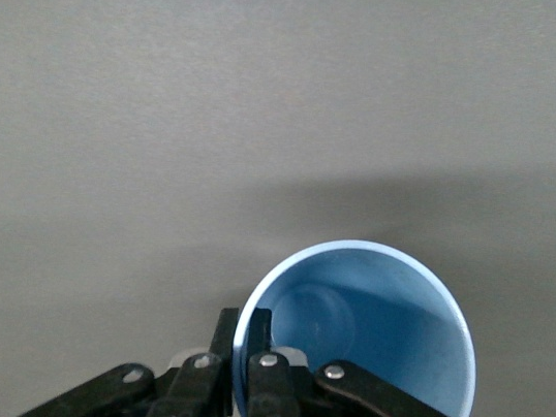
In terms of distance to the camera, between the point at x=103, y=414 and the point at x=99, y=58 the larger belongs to the point at x=99, y=58.
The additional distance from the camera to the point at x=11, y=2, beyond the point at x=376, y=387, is 116mm.
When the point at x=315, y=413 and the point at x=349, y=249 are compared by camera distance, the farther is the point at x=349, y=249.
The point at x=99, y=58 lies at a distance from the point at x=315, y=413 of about 206mm.
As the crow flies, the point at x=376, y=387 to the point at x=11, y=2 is 254mm.
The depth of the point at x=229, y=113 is 217mm.
